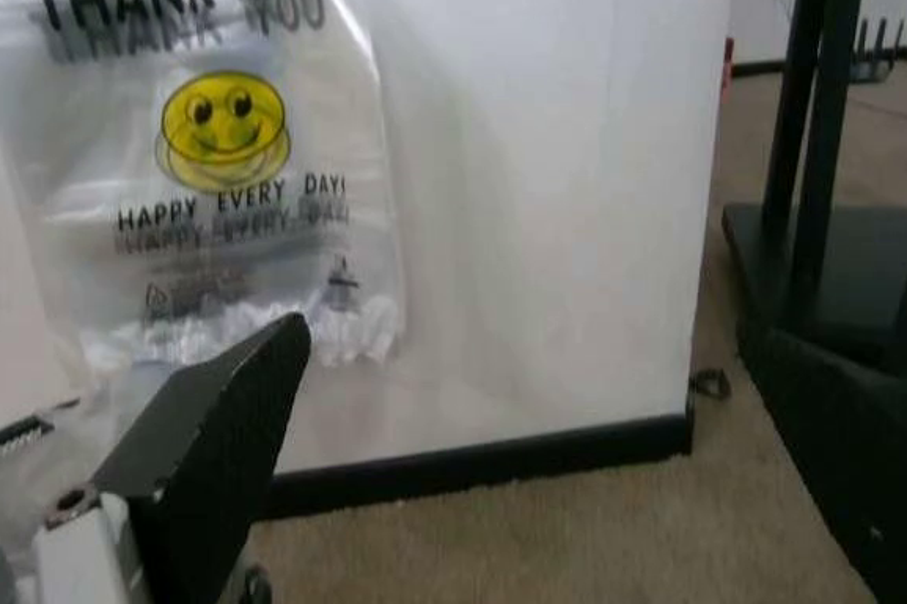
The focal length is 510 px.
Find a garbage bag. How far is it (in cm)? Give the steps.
Position in the image: (190, 159)
Opposite edges: (2, 159), (383, 143)
Size in the image = √((383 - 2)² + (159 - 143)²) = 381 px
Actual size ≈ 31.4 cm
Depth = focal length × actual size / size in the image = 510 × 31.4 / 381 = 42.0 cm
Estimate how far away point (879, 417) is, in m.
0.081
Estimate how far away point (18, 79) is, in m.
0.402
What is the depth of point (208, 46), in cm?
44.1
